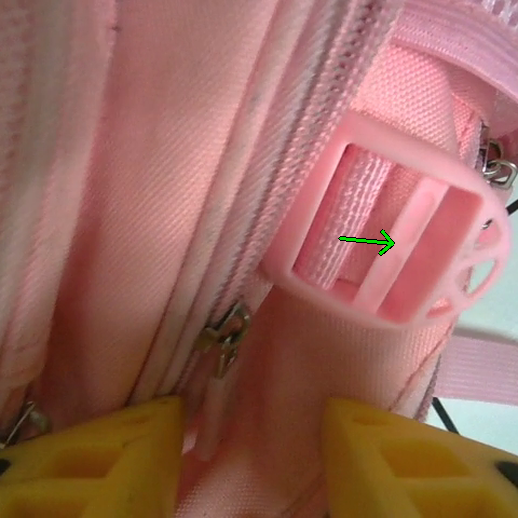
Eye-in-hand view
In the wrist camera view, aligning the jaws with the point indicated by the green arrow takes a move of 0.024m right and 0.043m up.
